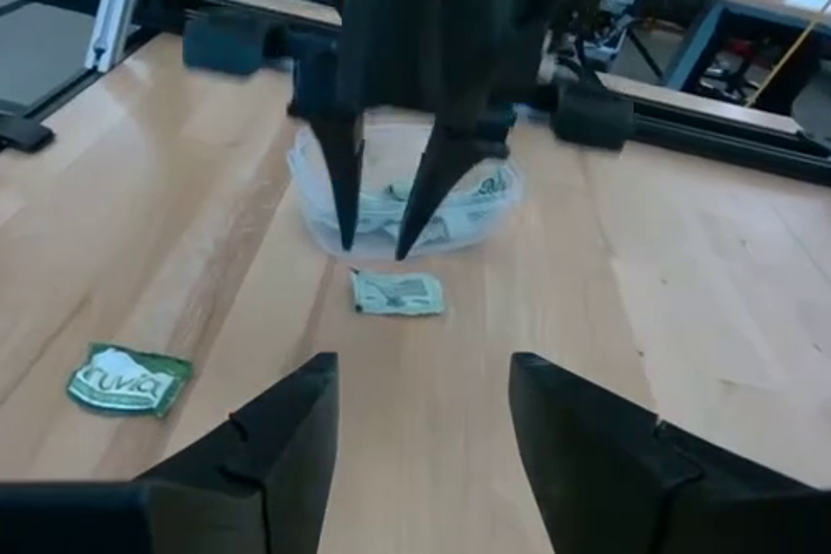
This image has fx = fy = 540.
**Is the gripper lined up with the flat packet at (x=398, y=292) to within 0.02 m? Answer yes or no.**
no

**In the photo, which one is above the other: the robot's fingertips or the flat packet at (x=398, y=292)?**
the flat packet at (x=398, y=292)

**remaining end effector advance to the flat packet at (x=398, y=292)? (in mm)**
196 mm

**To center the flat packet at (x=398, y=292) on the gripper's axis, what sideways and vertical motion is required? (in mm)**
3 mm right, then 60 mm down

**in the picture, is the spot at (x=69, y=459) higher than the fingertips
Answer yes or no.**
no

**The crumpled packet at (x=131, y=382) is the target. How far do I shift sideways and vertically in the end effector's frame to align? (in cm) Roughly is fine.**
12 cm left, then 7 cm down

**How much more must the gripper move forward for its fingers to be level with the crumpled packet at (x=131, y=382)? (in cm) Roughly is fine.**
11 cm

